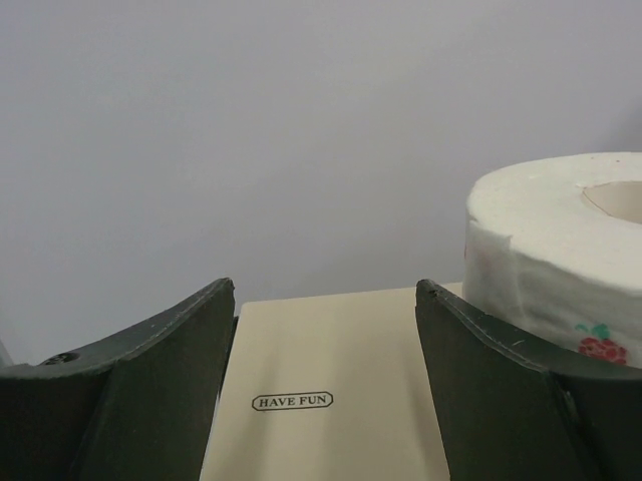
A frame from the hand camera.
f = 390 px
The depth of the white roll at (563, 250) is 8.9 cm.
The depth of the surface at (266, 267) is 49.8 cm.
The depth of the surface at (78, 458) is 6.1 cm.
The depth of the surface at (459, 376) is 9.9 cm.
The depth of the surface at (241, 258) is 49.4 cm.
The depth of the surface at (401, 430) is 17.5 cm.
